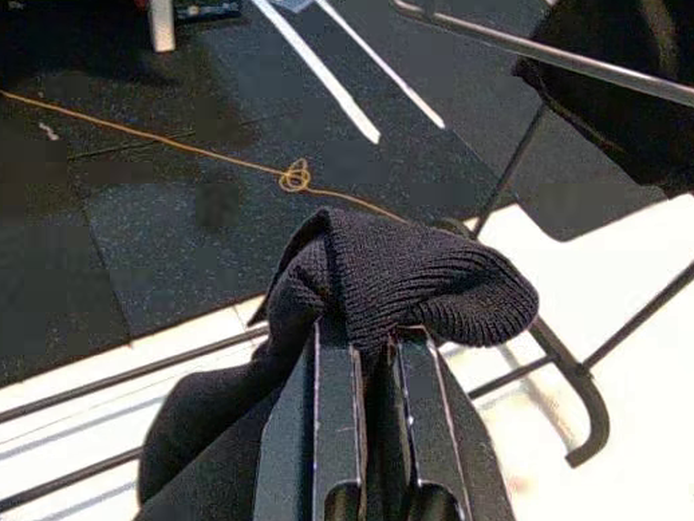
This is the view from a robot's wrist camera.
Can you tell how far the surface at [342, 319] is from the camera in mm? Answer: 89 millimetres
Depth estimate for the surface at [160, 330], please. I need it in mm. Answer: 904 millimetres
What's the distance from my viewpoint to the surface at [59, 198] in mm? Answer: 1029 millimetres
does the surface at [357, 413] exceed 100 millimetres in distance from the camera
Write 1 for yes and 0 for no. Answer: 0
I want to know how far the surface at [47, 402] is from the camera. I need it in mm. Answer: 718 millimetres
